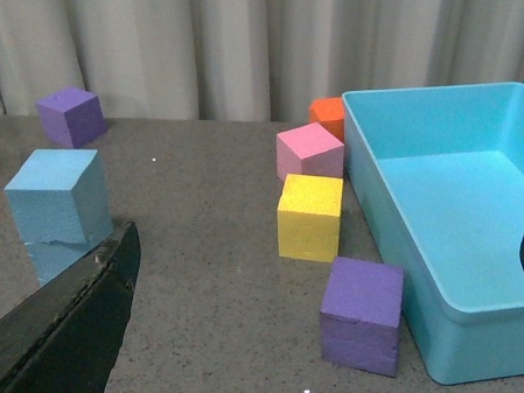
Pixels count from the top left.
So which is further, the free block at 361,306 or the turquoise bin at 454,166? the turquoise bin
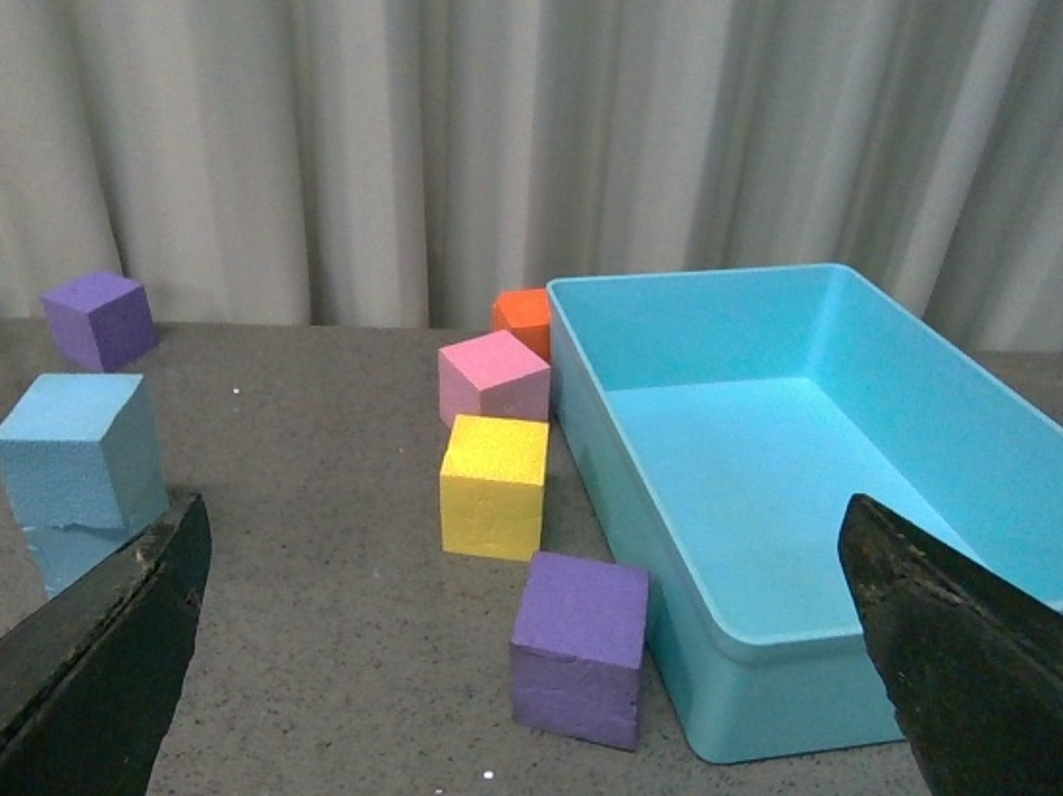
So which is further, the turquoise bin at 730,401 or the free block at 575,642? the turquoise bin
